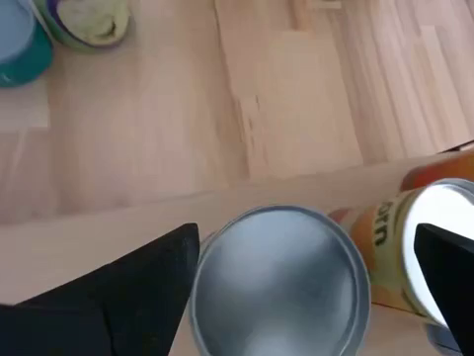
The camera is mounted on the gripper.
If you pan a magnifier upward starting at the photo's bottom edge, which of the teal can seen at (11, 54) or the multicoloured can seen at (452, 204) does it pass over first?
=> The multicoloured can.
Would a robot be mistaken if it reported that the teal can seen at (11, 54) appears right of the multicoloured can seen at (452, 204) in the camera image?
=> Yes.
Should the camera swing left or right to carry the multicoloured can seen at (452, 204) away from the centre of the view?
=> Left.
